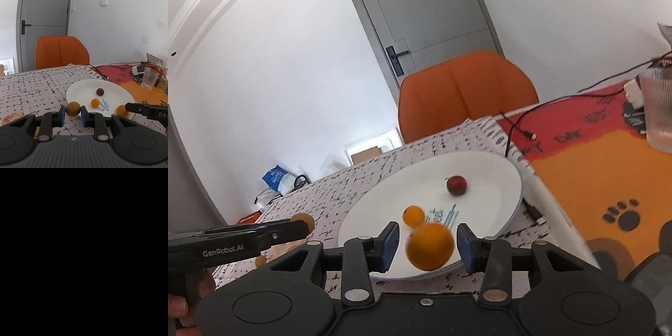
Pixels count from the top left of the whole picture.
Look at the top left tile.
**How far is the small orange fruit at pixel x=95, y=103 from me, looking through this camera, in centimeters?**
27.2 cm

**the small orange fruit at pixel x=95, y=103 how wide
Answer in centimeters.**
2.4 cm

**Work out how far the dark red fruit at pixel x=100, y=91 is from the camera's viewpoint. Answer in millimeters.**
325 mm

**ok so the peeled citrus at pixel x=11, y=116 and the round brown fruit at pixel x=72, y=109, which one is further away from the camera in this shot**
The peeled citrus

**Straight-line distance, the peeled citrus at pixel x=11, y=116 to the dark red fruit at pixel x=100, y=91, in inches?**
10.8 in

